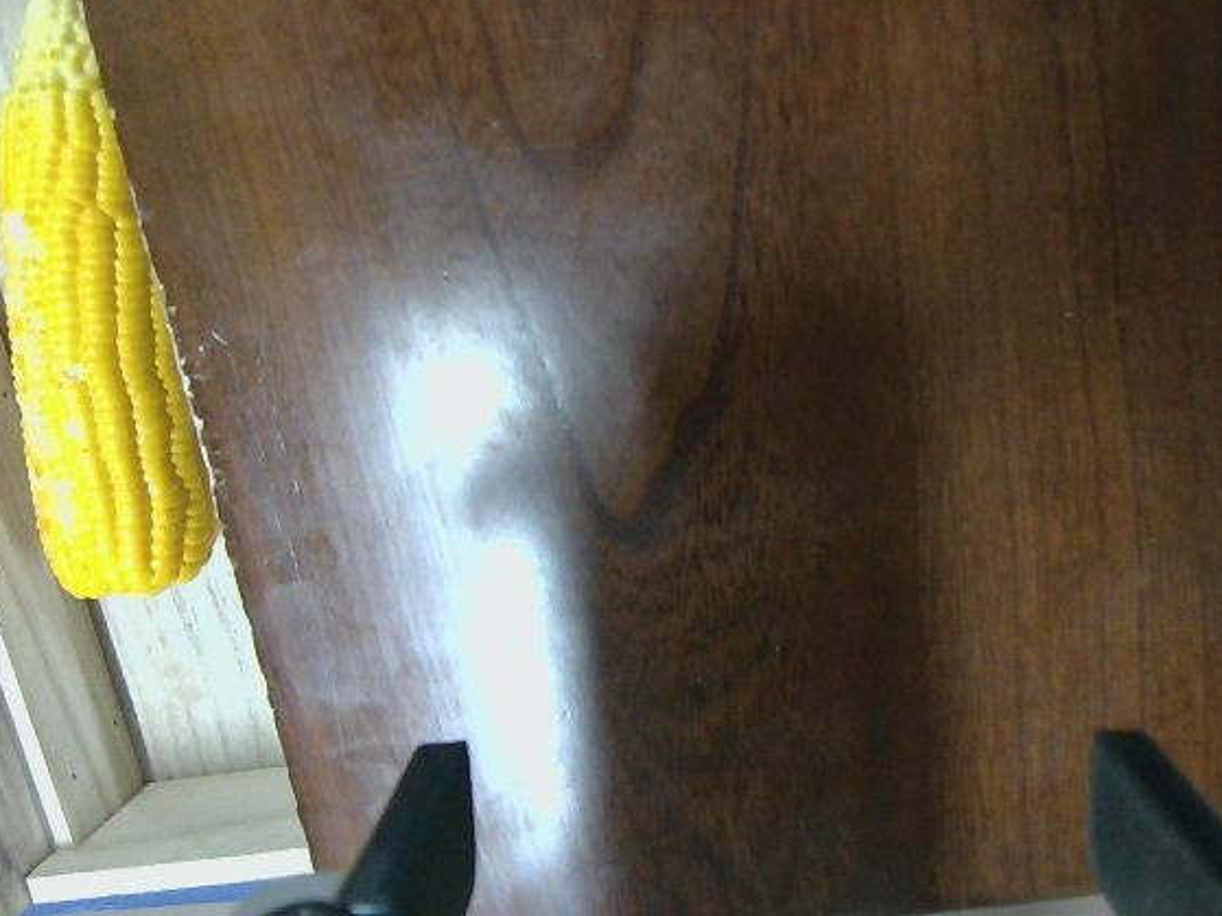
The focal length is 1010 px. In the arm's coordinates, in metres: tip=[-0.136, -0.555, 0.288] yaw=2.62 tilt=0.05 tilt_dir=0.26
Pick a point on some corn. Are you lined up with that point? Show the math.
Corn: at (116, 468)
Where the gripper would land: (759, 578)
Error right in the image ~ -0.187 m
Error up in the image ~ 0.020 m
Image right, in the arm's axes = (cos(yaw), sin(yaw)) = (cos(2.62), sin(2.62)) = (-0.867, 0.498)
Image up, in the arm's axes = (-sin(yaw), cos(yaw)) = (-0.498, -0.867)
Move = error right * image right + error up * image up = -0.187 * (-0.867, 0.498) + 0.020 * (-0.498, -0.867) = (0.152, -0.110) m
New position = tip + move = (-0.136, -0.555) + (0.152, -0.110) = (0.016, -0.665) m
Length of the move = sqrt(0.152**2 + (-0.110)**2) = 0.188 m
Lined up (within 0.02 m)? 0.188 >= 0.02, so no
